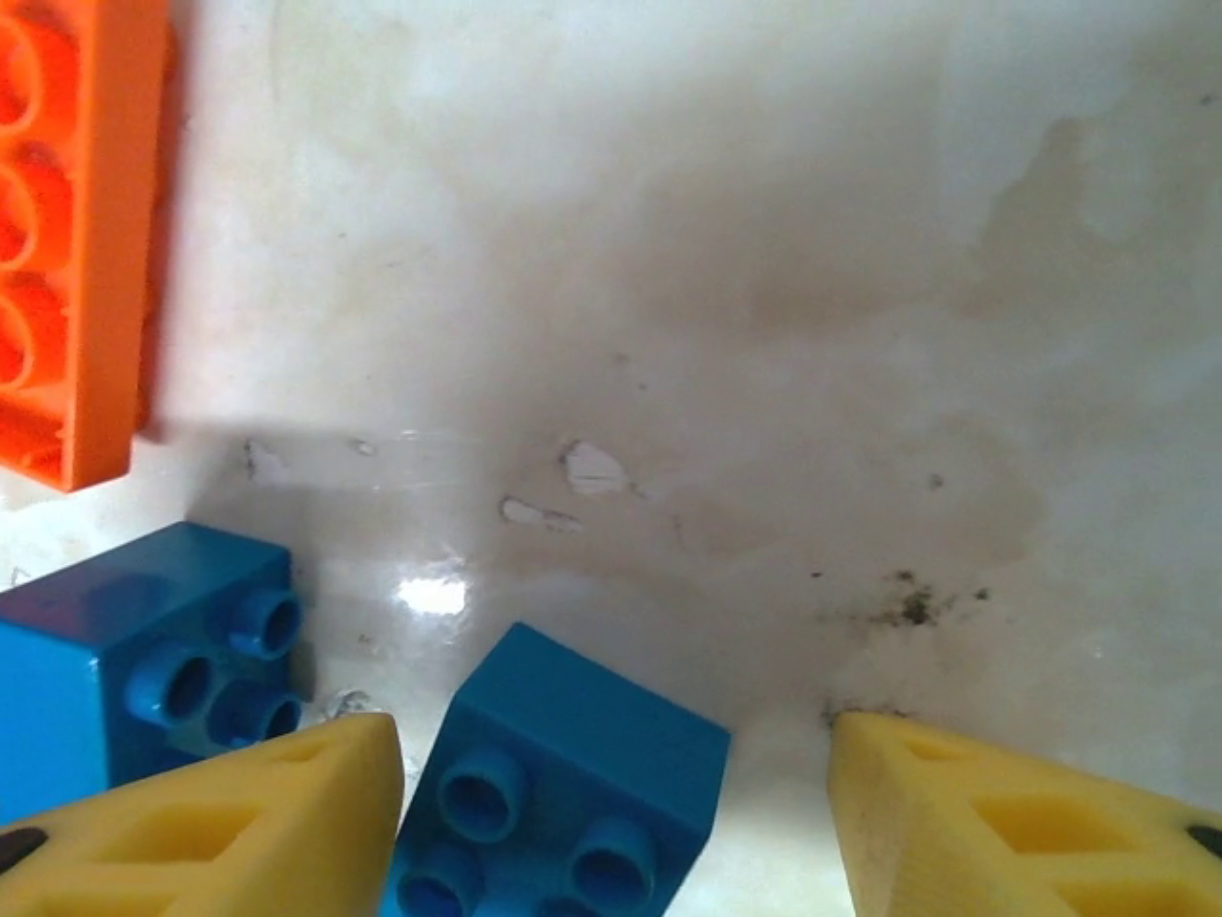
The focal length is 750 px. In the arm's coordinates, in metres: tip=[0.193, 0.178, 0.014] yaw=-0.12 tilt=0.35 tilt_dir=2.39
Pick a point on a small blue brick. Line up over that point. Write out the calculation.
Small blue brick: pixel (564, 784)
Spot straight below the gripper: (616, 750)
Error right in the image ≈ -0.003 m
Error up in the image ≈ 0.003 m
Image right, in the arm's axes = (cos(yaw), sin(yaw)) = (cos(-0.12), sin(-0.12)) = (0.993, -0.120)
Image up, in the arm's axes = (-sin(yaw), cos(yaw)) = (0.120, 0.993)
Move = error right * image right + error up * image up = -0.003 * (0.993, -0.120) + 0.003 * (0.120, 0.993) = (-0.003, 0.003) m
Goal = tip + move = (0.193, 0.178) + (-0.003, 0.003) = (0.190, 0.181) m
Length of the move = sqrt((-0.003)^2 + 0.003^2) = 0.004 m
Lined up before moving (within 0.02 m)? 0.004 < 0.02, so yes
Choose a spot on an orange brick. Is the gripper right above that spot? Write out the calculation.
Orange brick: pixel (67, 230)
Spot straight below the gripper: (616, 750)
Error right in the image ≈ -0.070 m
Error up in the image ≈ 0.063 m
Image right, in the arm's axes = (cos(yaw), sin(yaw)) = (cos(-0.12), sin(-0.12)) = (0.993, -0.120)
Image up, in the arm's axes = (-sin(yaw), cos(yaw)) = (0.120, 0.993)
Move = error right * image right + error up * image up = -0.070 * (0.993, -0.120) + 0.063 * (0.120, 0.993) = (-0.062, 0.071) m
Goal = tip + move = (0.193, 0.178) + (-0.062, 0.071) = (0.131, 0.249) m
Length of the move = sqrt((-0.062)^2 + 0.071^2) = 0.094 m
Lined up (within 0.02 m)? 0.094 >= 0.02, so no
